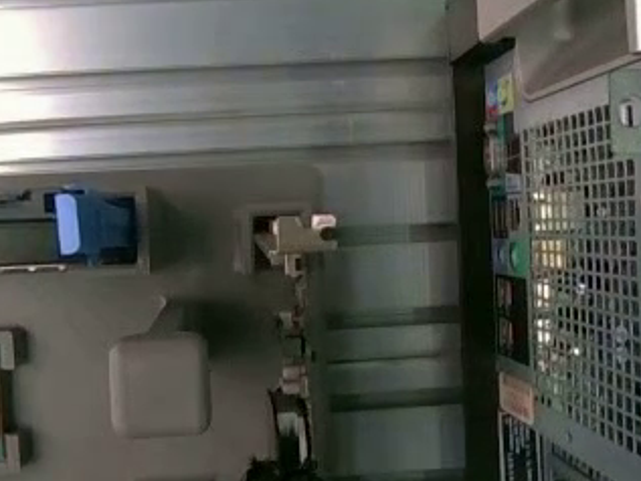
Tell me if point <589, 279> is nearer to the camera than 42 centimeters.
yes
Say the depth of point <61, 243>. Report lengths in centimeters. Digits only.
20.9
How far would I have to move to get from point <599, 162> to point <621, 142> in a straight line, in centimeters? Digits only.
3.0
